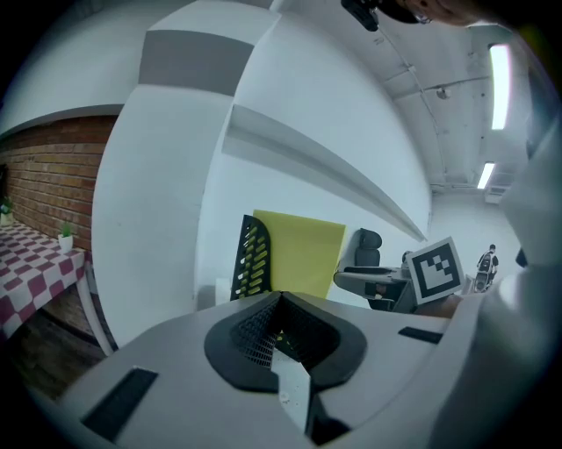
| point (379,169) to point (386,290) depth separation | 68.5 centimetres |
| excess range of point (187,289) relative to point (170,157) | 5.7 centimetres |
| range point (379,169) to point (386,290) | 105.1 centimetres |
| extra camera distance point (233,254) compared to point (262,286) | 30.4 centimetres |
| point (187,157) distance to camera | 33.5 centimetres |
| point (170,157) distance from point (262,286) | 46.4 centimetres |
